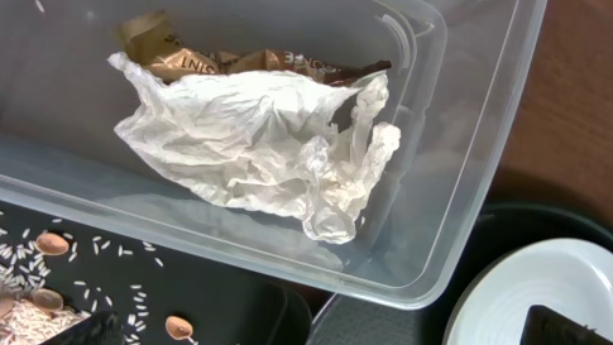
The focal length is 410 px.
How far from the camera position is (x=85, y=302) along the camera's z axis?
261 millimetres

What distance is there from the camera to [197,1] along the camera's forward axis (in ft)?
0.868

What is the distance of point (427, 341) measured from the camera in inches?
12.13

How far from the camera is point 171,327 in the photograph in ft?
0.890

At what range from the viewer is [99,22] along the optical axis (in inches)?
10.07

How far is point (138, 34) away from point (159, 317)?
175 millimetres

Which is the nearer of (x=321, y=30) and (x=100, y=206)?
(x=100, y=206)

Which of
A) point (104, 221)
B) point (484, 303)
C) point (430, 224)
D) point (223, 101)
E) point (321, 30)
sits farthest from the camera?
point (484, 303)

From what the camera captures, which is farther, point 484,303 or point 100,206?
point 484,303

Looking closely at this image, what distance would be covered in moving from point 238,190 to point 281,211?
30mm

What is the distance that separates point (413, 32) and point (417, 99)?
4.6 centimetres

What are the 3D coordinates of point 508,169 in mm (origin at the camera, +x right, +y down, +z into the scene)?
(159, -2, 315)

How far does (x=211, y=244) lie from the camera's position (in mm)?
181

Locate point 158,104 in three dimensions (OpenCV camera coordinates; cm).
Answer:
(-8.3, -3.8, 23.7)

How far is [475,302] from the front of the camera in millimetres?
308

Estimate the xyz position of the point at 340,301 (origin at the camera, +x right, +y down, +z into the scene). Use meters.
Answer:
(0.025, 0.093, 0.293)

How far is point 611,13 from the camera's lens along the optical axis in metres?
0.324

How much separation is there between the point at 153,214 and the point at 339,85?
5.14 inches

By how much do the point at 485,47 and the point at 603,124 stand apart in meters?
0.191

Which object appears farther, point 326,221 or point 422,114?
point 422,114

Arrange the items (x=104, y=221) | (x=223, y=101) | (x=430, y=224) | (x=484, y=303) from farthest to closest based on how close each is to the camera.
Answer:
(x=484, y=303) → (x=223, y=101) → (x=430, y=224) → (x=104, y=221)

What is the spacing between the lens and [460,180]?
200 millimetres

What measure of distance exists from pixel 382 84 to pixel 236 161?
0.338ft
